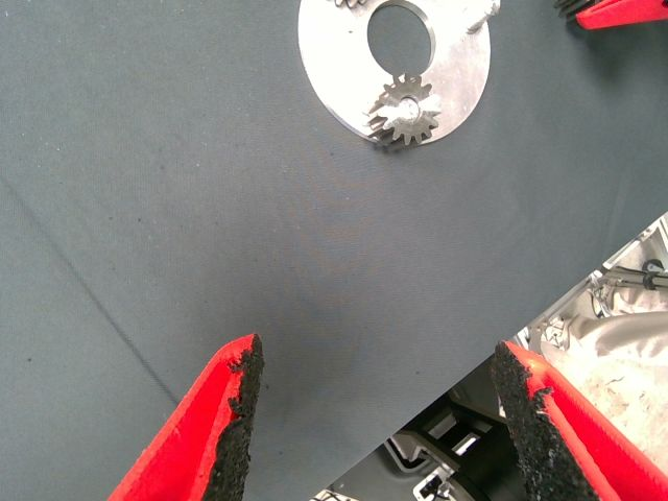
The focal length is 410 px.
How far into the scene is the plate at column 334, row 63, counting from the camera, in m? 0.252 m
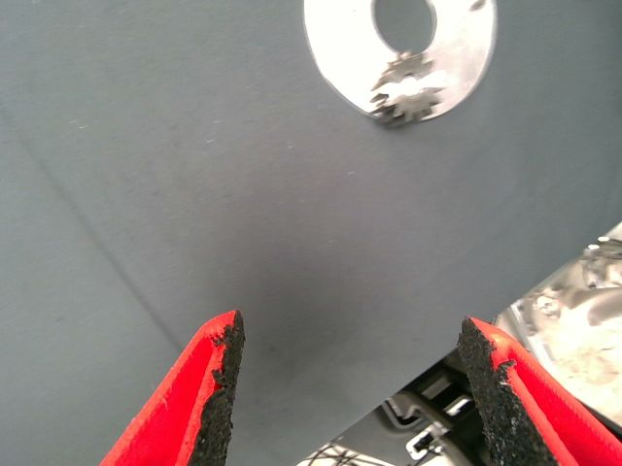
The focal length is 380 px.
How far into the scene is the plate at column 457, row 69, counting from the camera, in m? 0.262 m
